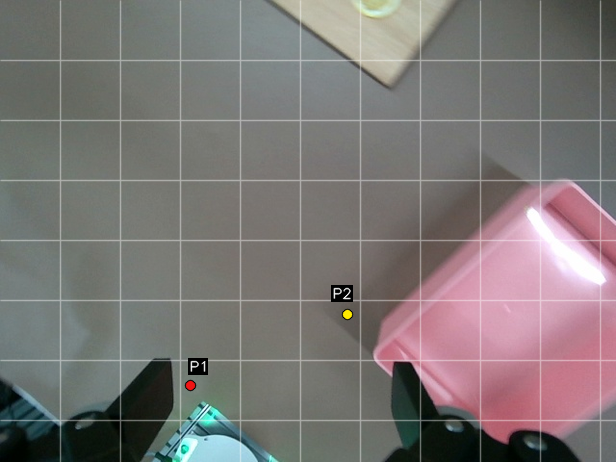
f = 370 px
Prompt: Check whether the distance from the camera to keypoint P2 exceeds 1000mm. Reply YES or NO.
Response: NO

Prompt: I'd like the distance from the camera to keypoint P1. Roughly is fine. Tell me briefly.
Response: 674mm from the camera.

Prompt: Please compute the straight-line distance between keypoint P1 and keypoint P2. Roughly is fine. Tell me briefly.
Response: About 325mm.

